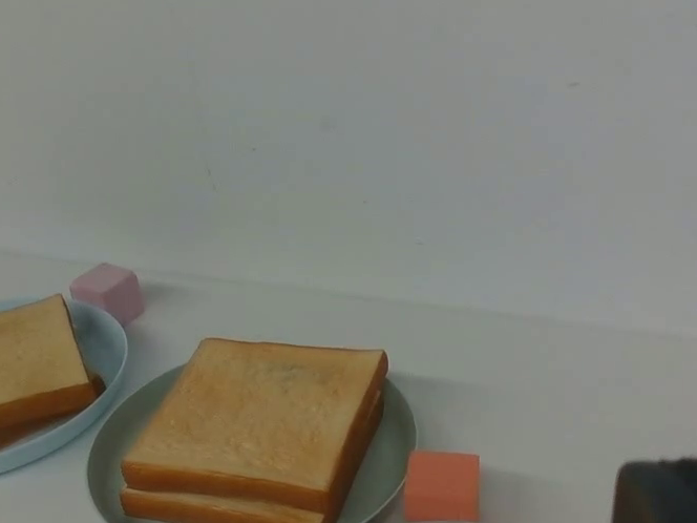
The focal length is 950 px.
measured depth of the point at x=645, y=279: 24 inches
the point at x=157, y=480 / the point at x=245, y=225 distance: 10 inches
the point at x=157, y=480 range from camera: 19 inches
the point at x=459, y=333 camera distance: 26 inches
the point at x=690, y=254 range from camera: 24 inches
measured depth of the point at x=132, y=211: 29 inches
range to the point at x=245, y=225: 28 inches
